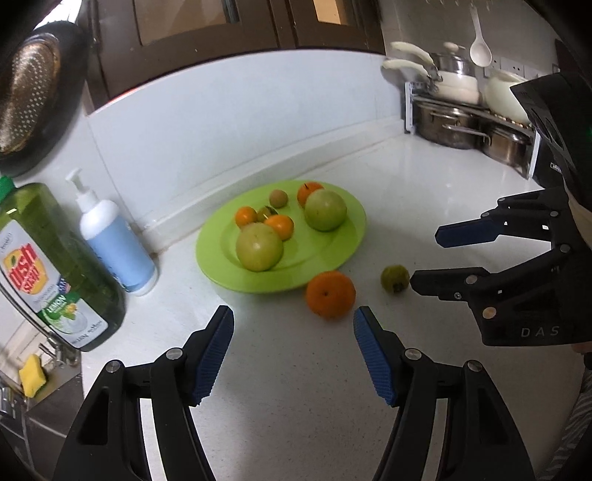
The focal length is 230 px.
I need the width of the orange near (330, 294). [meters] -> About 0.041 m across.
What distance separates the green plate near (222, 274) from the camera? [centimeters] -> Estimated at 23.8 cm.
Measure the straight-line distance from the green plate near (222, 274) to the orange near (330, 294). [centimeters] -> roughly 12.3 cm
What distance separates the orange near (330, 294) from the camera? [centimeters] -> 17.7 cm, roughly.
